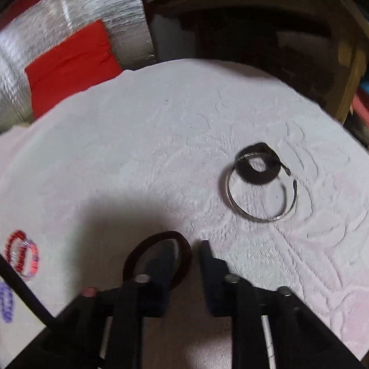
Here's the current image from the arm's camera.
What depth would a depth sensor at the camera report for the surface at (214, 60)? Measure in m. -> 0.411 m
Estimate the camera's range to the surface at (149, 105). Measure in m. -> 0.266 m
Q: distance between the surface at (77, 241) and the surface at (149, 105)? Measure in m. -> 0.227 m
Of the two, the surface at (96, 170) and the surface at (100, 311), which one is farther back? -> the surface at (96, 170)
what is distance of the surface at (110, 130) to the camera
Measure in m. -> 0.242 m
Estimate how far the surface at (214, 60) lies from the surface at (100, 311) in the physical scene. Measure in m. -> 0.566 m
